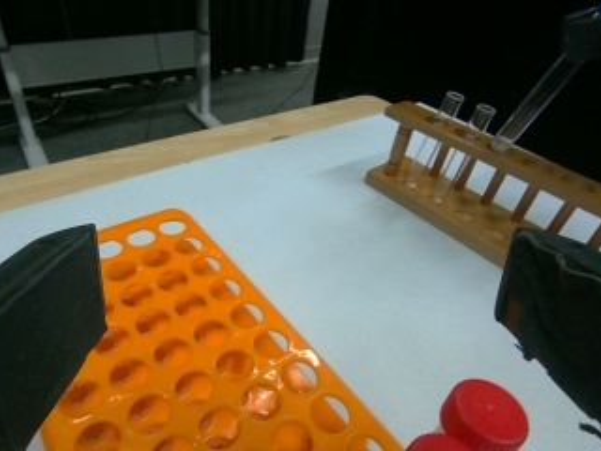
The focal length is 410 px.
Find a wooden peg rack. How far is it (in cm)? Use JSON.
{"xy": [466, 215], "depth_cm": 38.1}
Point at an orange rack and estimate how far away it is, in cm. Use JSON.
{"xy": [203, 378], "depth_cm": 19.6}
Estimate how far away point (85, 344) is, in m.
0.082
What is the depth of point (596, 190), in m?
0.294
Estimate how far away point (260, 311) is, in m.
0.238
